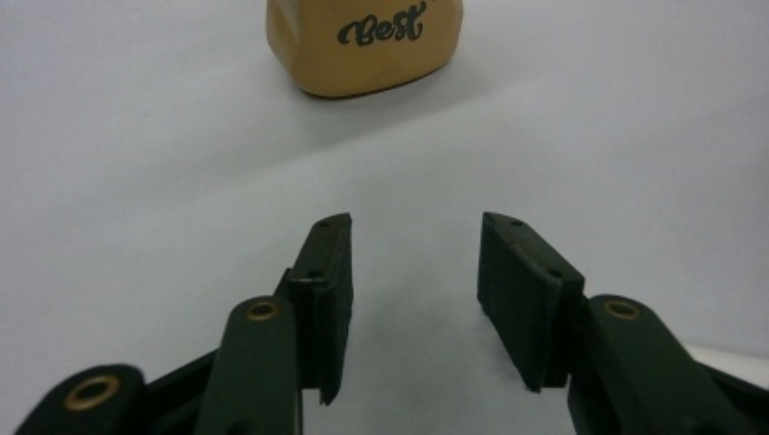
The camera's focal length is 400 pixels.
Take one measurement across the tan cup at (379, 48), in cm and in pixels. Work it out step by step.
Real size ≈ 7.6 cm
Edge pixels: (272, 48), (454, 48)
Size in pixels = 454 − 272 = 182 px
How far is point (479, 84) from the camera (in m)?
0.175
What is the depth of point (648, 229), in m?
0.132
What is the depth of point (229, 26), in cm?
21.2
